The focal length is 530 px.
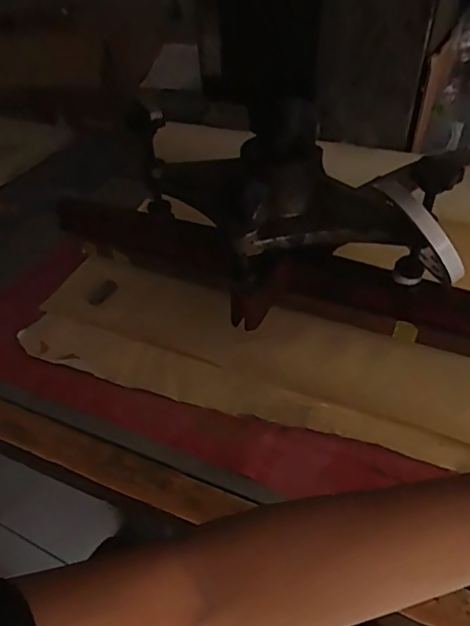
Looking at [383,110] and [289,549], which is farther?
[383,110]

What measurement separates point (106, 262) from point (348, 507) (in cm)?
40.5

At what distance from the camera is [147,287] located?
56.1 cm

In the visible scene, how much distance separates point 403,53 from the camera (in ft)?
2.063

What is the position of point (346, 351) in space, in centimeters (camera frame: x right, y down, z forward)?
(10.2, 3.7, 48.7)

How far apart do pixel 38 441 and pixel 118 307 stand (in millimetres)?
168

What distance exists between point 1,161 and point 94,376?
0.515m

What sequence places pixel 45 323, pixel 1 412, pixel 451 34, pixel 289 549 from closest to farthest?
pixel 289 549 → pixel 1 412 → pixel 45 323 → pixel 451 34

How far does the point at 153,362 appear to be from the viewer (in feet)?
1.587

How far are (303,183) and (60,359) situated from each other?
0.267 metres

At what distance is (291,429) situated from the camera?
1.353 ft

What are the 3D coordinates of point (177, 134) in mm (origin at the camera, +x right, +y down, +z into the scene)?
(-70, -216, 686)

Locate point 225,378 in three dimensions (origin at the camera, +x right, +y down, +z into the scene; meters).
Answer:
(-0.008, 0.060, 0.476)

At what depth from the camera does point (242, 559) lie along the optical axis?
254 mm

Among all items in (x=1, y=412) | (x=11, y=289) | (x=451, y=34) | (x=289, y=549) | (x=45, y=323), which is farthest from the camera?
(x=451, y=34)

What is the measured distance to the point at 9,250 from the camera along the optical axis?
2.102ft

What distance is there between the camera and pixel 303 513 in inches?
10.53

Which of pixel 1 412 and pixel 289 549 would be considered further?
pixel 1 412

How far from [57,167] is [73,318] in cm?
34.2

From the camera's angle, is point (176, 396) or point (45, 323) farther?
point (45, 323)

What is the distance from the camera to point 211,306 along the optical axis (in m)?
0.513

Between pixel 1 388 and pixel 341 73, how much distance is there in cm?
46.4

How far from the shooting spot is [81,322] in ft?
1.739
